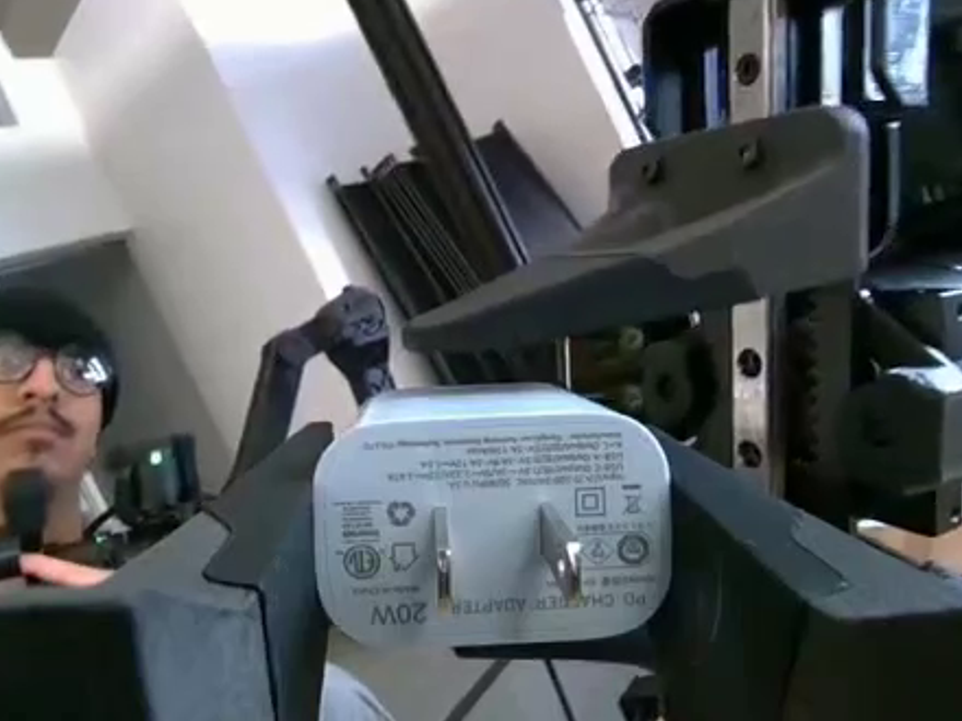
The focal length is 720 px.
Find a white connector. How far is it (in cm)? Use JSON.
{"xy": [495, 534], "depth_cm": 8.5}
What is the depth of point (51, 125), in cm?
295.7
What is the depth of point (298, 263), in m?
2.589
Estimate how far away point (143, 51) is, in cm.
280.1
